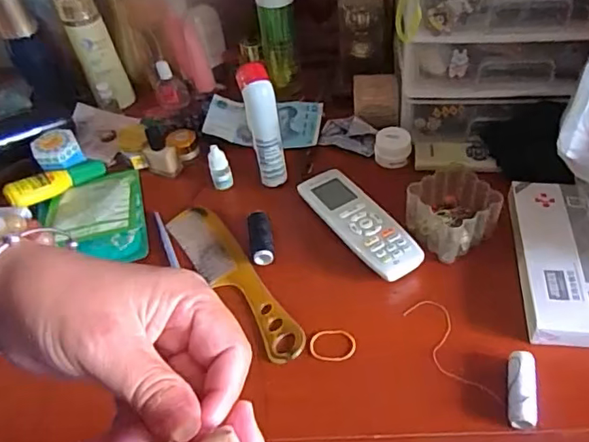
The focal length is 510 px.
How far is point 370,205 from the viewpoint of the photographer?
1.676 feet

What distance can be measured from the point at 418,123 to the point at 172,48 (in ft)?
1.029

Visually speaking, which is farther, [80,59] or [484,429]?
[80,59]

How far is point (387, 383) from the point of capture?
0.405m

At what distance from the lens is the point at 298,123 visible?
24.86 inches

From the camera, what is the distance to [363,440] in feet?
1.252

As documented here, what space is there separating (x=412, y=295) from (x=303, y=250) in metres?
0.120

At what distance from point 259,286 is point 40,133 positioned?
32.4cm

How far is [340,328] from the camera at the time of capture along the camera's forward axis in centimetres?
44.5

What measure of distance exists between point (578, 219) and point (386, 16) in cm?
33.2

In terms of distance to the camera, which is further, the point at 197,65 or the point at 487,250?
the point at 197,65

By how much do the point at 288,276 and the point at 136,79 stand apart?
14.06 inches

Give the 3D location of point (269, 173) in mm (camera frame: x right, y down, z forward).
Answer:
(-25, -51, 561)

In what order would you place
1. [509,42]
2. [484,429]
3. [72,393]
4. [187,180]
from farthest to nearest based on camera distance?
[187,180], [509,42], [72,393], [484,429]

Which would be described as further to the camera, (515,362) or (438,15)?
(438,15)

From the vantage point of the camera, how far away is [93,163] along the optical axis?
2.025ft

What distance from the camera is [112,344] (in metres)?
0.216

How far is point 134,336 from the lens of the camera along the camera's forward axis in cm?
22.5

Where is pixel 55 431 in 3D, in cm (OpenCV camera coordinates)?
(-18.9, 17.0, 44.2)

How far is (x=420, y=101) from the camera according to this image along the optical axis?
56.1 cm

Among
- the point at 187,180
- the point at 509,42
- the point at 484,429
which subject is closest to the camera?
the point at 484,429

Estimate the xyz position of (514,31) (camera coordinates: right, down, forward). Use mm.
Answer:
(222, -192, 496)

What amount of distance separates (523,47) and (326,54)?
9.82 inches
